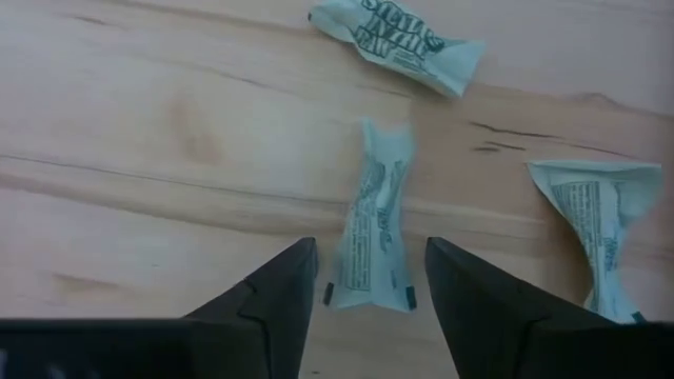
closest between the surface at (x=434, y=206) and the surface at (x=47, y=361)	the surface at (x=47, y=361)
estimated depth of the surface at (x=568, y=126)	4.7 inches
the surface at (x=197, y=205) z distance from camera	4.5 inches
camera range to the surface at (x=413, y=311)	4.4 inches
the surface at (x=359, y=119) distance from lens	4.6 inches
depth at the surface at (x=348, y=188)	4.5 inches
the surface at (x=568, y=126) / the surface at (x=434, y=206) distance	2.2 inches
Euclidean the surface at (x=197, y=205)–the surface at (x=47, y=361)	3.1 inches
